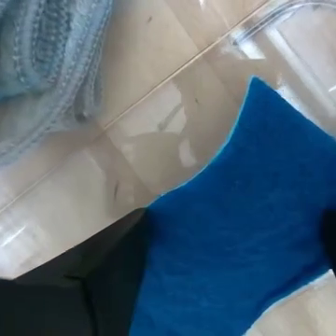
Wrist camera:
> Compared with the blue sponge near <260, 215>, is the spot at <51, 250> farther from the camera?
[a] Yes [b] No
[a]
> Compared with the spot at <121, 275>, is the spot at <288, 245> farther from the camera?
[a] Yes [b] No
[a]
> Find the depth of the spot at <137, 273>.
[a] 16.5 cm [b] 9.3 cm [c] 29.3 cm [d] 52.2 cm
[b]
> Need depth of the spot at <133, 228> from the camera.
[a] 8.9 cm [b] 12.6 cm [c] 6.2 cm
[a]
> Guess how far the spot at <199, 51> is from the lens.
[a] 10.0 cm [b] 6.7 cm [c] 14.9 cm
[a]
